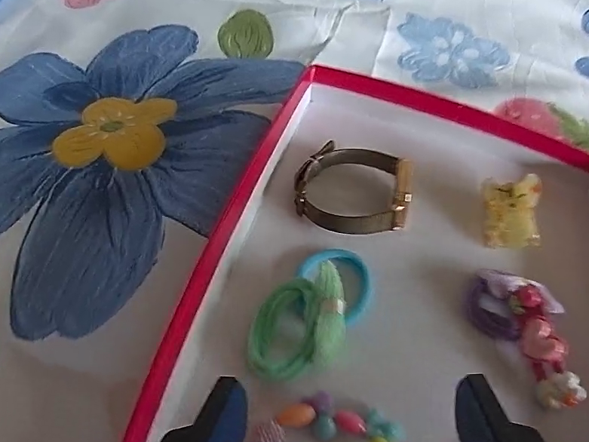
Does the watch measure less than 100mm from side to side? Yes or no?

Yes.

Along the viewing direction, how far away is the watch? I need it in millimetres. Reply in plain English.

Looks like 248mm.

